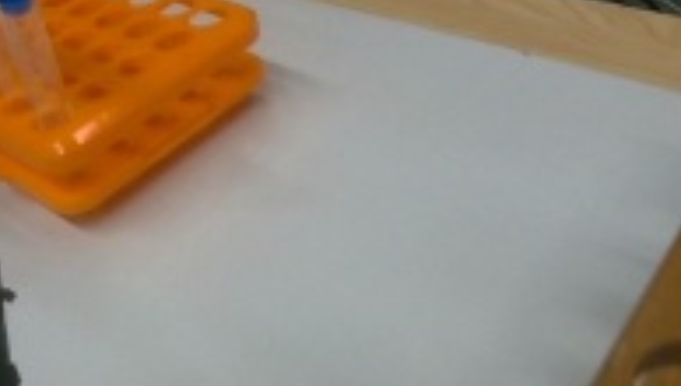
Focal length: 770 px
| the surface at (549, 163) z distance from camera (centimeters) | 32 |
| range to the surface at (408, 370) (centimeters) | 25 |
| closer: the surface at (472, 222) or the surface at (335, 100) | surface at (472, 222) |
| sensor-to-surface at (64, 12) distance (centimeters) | 38 |
